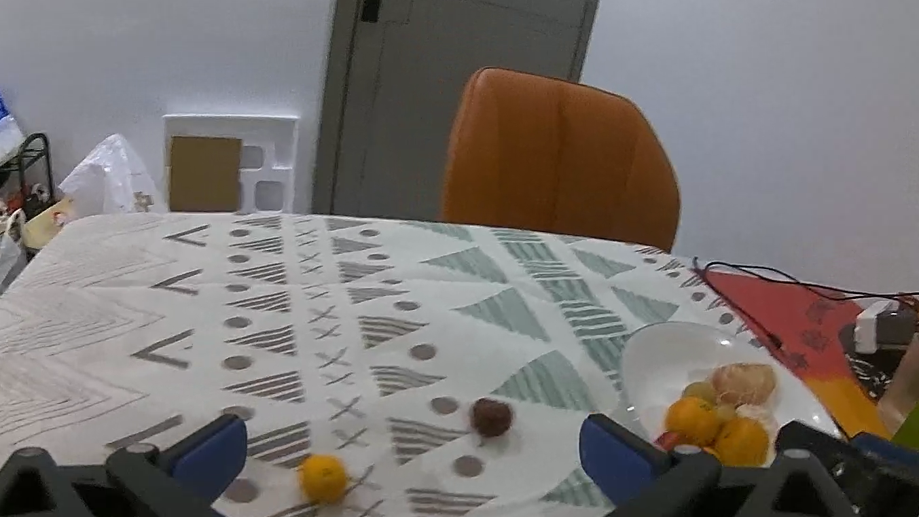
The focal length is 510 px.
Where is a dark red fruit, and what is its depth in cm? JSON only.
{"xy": [491, 416], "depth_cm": 29.1}
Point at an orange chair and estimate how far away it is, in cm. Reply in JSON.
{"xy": [557, 158], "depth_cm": 82.4}
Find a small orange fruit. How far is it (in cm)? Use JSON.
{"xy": [323, 477], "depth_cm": 23.3}
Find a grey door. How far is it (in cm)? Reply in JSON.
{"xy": [462, 22], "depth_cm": 149.8}
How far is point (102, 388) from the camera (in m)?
0.26
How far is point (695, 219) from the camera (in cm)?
116.4
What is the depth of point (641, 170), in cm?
83.2
